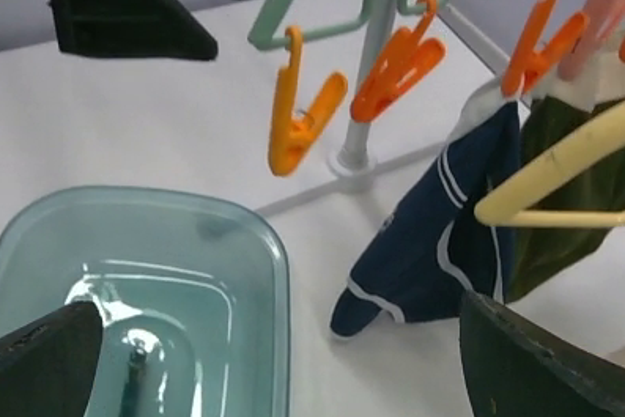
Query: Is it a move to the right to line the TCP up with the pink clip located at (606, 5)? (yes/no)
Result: Yes
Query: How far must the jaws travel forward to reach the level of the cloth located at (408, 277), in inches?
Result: 8.3 in
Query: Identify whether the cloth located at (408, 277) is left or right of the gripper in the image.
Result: Right
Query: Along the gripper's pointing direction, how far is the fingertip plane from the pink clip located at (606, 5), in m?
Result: 0.254 m
